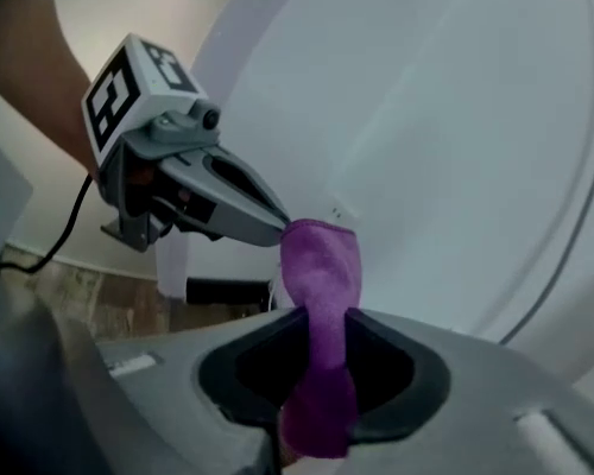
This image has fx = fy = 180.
<question>point (365, 221) further from lens than point (318, 265)
Answer yes or no.</question>
<answer>yes</answer>
<question>Find the depth of point (465, 166). (Unit: mm)</question>
<answer>137 millimeters</answer>
<question>Compute the depth of point (210, 219) in camera coordinates. (Unit: mm)</question>
<answer>116 millimeters</answer>
<question>Determine whether point (473, 130) is positioned at a distance of less than 100 millimeters from the camera. Answer yes or no.</question>
<answer>no</answer>
